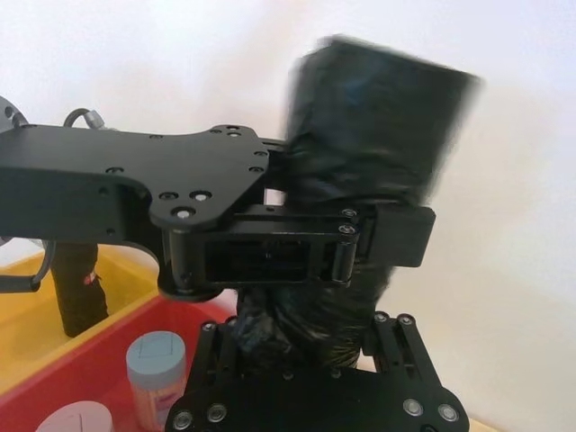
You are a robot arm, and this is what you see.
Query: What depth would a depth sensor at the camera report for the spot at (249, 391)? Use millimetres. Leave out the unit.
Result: 105
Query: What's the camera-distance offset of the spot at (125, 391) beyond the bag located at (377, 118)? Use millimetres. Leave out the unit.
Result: 259
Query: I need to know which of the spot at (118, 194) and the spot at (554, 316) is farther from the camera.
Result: spot at (554, 316)
